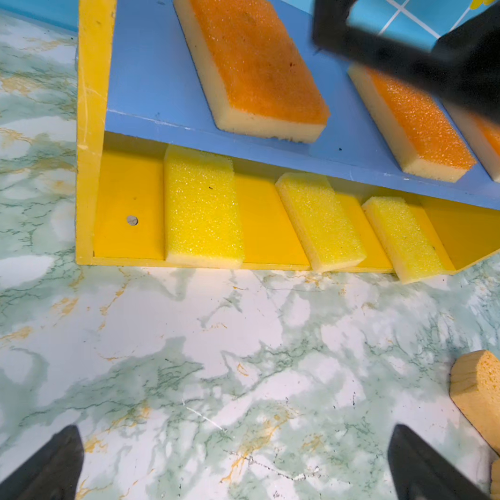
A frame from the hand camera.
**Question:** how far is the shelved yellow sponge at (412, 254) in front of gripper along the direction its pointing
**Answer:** 30.2 cm

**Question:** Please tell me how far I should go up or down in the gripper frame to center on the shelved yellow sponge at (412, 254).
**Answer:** Down 8.4 cm

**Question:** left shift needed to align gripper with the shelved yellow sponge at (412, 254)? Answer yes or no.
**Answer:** No

